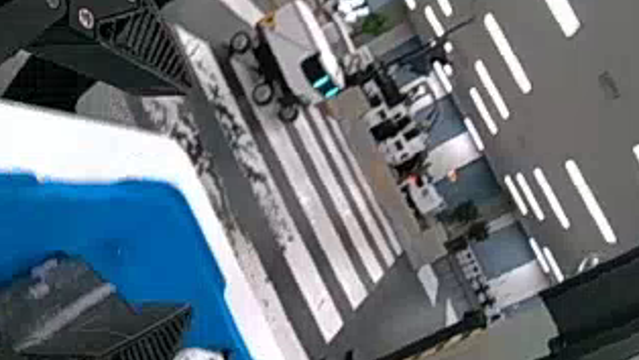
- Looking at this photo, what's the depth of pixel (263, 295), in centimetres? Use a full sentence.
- In camera coordinates, pixel (263, 295) has a depth of 221.5 centimetres.
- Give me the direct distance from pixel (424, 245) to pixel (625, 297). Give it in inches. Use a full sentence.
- The distance from pixel (424, 245) to pixel (625, 297) is 232.8 inches.
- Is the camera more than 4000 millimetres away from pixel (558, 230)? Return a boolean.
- True
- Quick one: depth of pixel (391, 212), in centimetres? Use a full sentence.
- In this image, the depth of pixel (391, 212) is roughly 731.0 centimetres.
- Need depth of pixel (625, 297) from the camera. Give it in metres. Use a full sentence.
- Relative to the camera, pixel (625, 297) sits at a depth of 1.422 metres.
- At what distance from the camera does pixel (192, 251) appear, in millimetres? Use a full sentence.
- In this image, the depth of pixel (192, 251) is roughly 442 millimetres.
